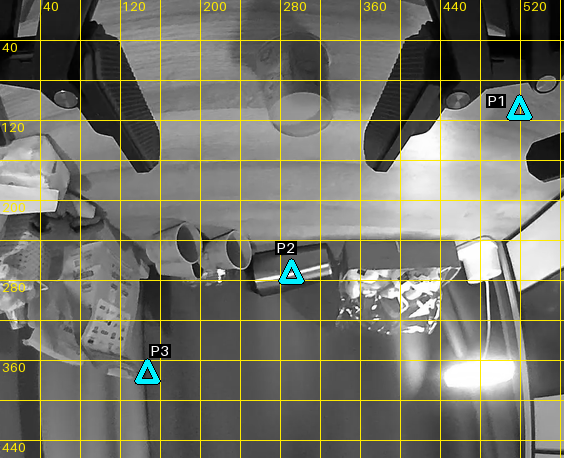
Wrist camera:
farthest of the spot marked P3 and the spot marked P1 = spot marked P3
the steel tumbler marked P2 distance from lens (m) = 0.661
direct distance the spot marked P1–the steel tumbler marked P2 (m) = 0.499
